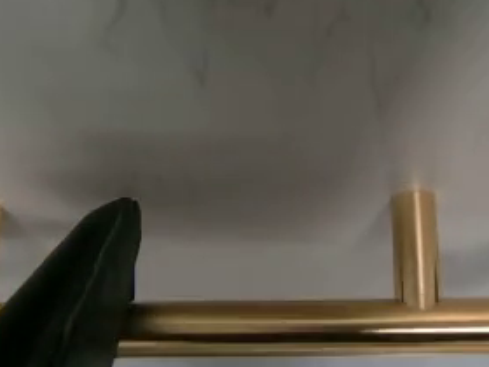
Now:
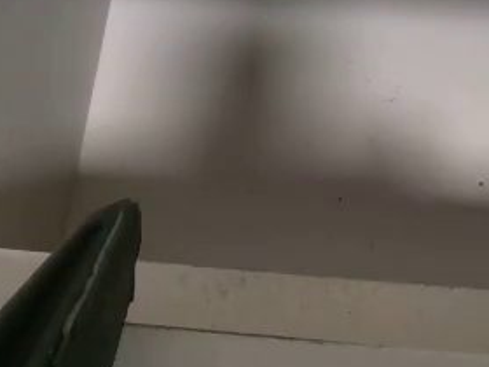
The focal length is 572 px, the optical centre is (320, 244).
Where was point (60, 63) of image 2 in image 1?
out of view
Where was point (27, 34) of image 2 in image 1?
out of view
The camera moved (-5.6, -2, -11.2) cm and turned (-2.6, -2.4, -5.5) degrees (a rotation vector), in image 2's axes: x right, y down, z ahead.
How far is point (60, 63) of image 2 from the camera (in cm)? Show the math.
In image 1: out of view, so can't triangulate
Depth ≈ 27.1 cm
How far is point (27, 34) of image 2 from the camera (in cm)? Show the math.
In image 1: out of view, so can't triangulate
Depth ≈ 24.3 cm
